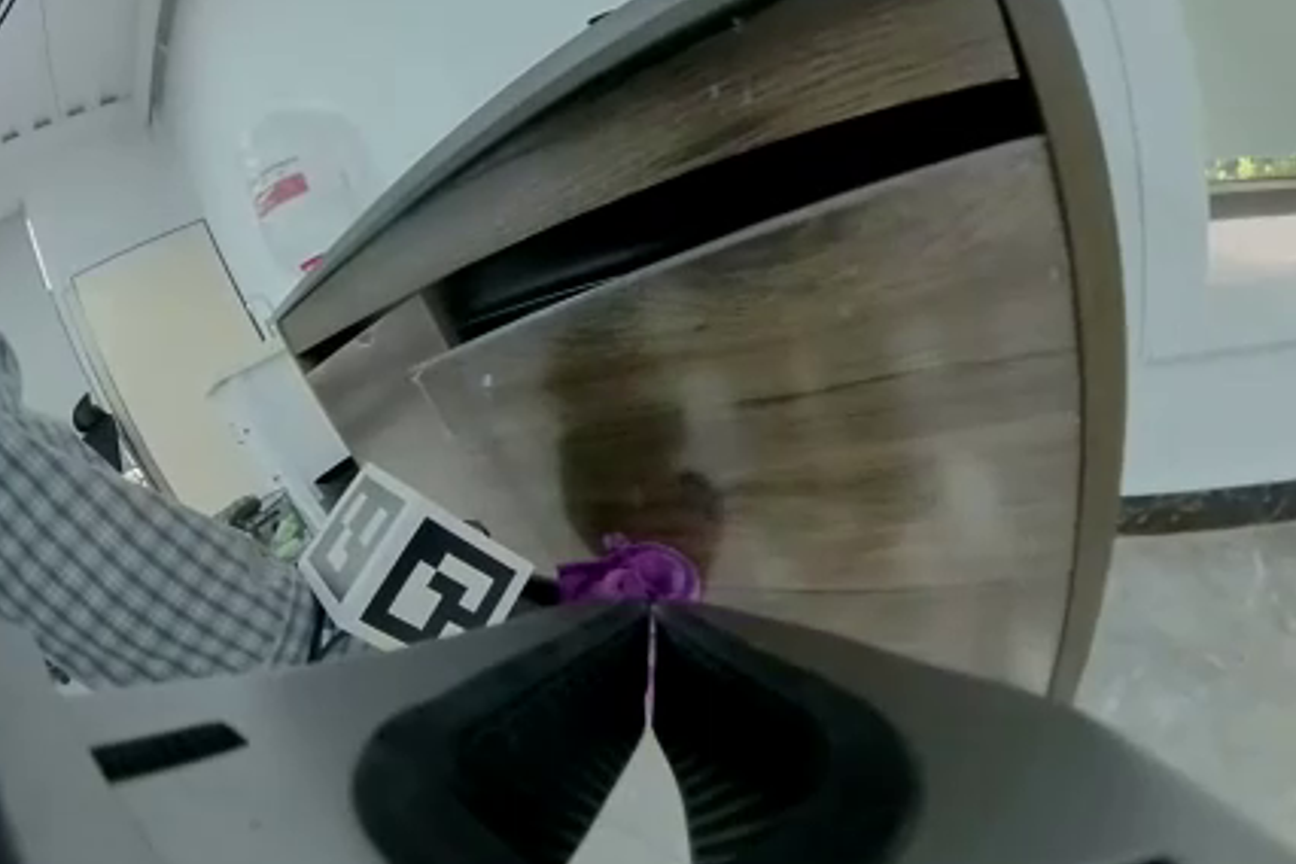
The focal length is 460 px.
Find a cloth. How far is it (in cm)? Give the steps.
Position in the image: (634, 573)
Opposite edges: (558, 567), (698, 572)
Size in the image = √((698 - 558)² + (572 - 567)²) = 140 px
True size ≈ 8.8 cm
Distance from the camera = focal length × true size / size in the image = 460 × 8.8 / 140 = 28.9 cm
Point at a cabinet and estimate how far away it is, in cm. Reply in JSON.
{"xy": [853, 360], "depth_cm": 18.3}
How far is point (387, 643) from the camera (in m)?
0.157
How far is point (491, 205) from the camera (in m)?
0.249
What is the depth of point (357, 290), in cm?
37.7
